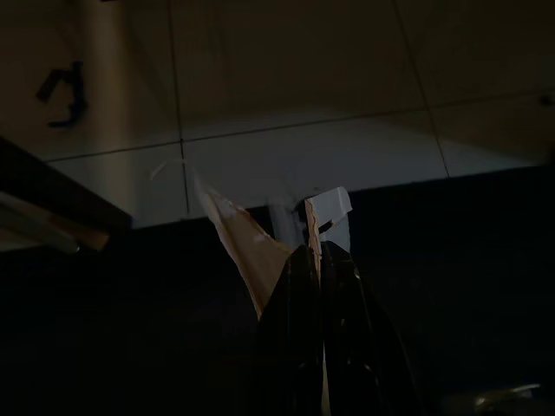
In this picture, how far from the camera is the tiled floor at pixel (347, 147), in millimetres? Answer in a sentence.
The scene depth at the tiled floor at pixel (347, 147) is 818 mm.
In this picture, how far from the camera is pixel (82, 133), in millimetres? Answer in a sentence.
The scene depth at pixel (82, 133) is 820 mm.
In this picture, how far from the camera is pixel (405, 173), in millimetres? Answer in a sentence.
The scene depth at pixel (405, 173) is 803 mm.
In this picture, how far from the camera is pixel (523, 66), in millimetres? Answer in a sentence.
The scene depth at pixel (523, 66) is 875 mm.
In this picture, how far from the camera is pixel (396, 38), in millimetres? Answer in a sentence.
The scene depth at pixel (396, 38) is 892 mm.
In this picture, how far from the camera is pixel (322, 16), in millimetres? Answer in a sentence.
The scene depth at pixel (322, 16) is 907 mm.
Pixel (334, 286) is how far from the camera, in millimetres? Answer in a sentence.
The z-distance from the camera to pixel (334, 286) is 81 mm.
